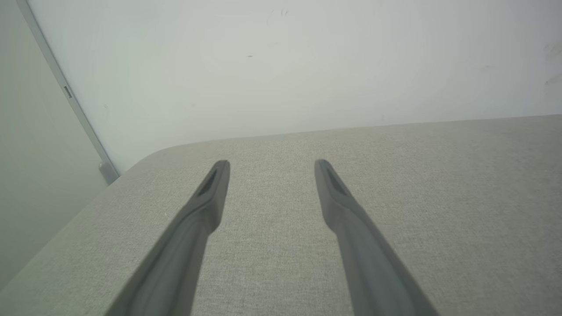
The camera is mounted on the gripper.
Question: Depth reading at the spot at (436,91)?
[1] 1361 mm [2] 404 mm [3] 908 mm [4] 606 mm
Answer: 4

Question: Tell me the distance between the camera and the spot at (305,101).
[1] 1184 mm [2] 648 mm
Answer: 2

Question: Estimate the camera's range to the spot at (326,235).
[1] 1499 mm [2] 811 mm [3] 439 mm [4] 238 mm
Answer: 4

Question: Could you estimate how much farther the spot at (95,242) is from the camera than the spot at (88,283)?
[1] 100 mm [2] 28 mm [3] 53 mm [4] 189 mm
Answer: 3

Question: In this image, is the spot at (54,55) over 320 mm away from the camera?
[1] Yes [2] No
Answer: 1

